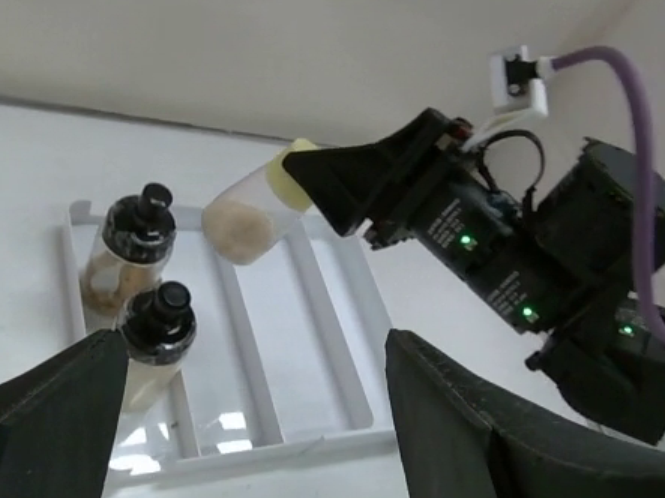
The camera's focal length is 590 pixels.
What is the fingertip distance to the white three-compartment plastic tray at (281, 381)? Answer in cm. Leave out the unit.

44.3

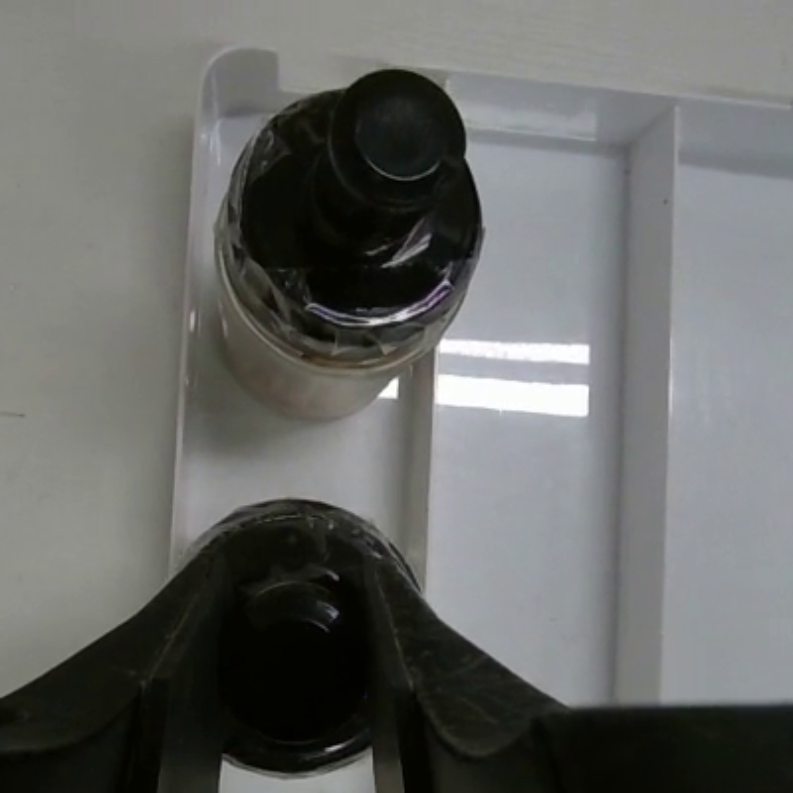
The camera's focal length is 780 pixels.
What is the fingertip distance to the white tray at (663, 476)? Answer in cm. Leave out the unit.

17.2

